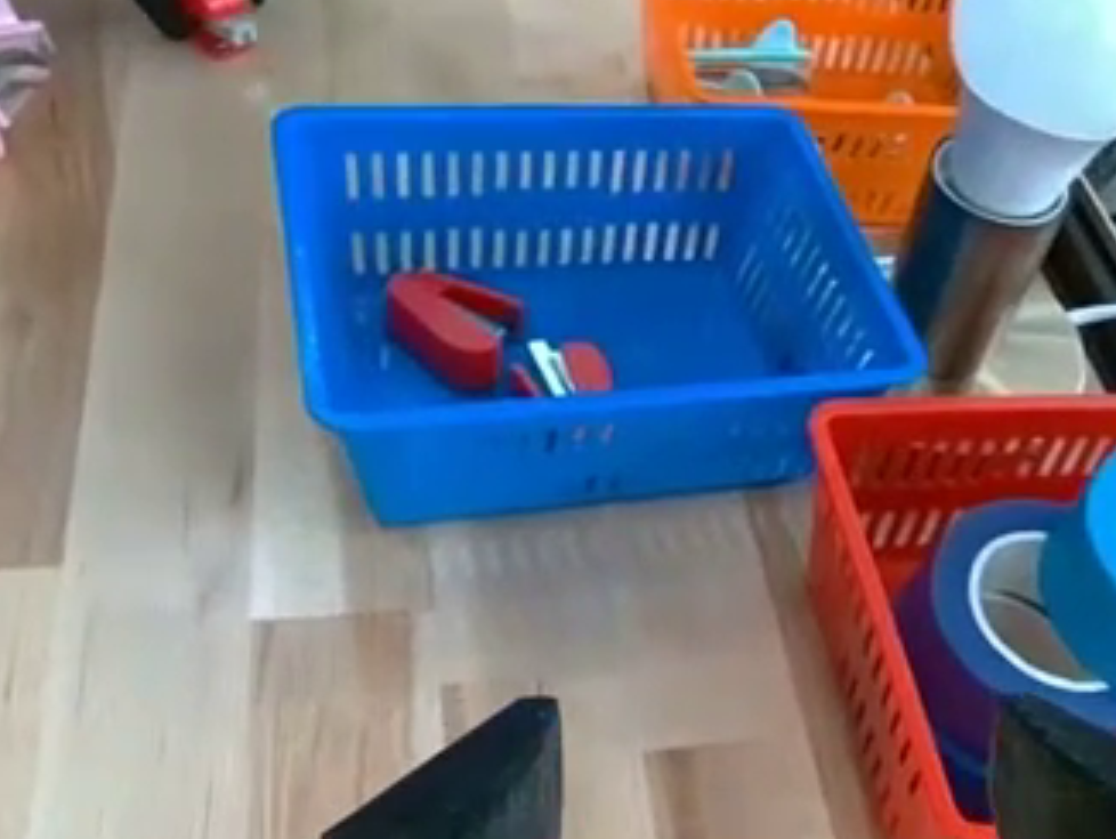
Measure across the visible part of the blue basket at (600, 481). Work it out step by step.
Physical size ≈ 11.7 cm
Edge pixels: (583, 104), (620, 503)
Size in pixels = √((620 − 583)² + (503 − 104)²) = 401 px
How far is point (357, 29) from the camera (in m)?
0.42
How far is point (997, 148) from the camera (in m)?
0.28
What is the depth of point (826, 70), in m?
0.45
